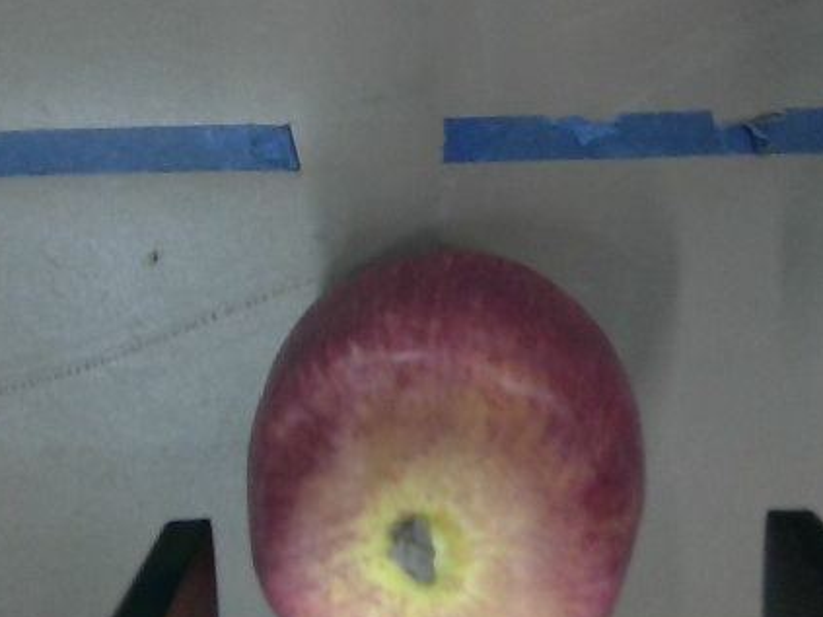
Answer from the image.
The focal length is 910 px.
| pre-approach TCP alignment for the red apple located at (444, 460) | Left by 0.007 m, up by 0.018 m. |
